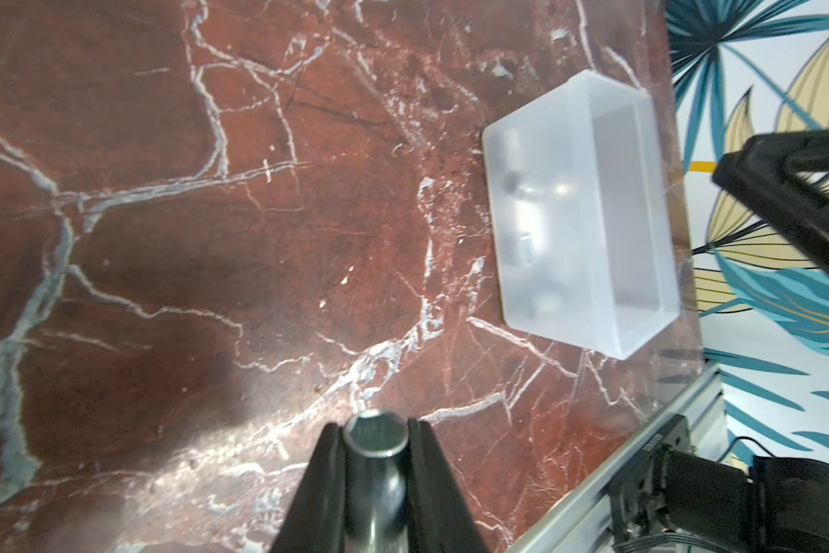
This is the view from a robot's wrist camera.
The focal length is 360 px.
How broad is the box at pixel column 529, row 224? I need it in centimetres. I'd put it at 12.5 centimetres.
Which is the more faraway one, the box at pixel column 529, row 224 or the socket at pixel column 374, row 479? Looks like the box.
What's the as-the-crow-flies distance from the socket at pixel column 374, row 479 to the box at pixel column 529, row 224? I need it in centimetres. Straight line: 18.4 centimetres.
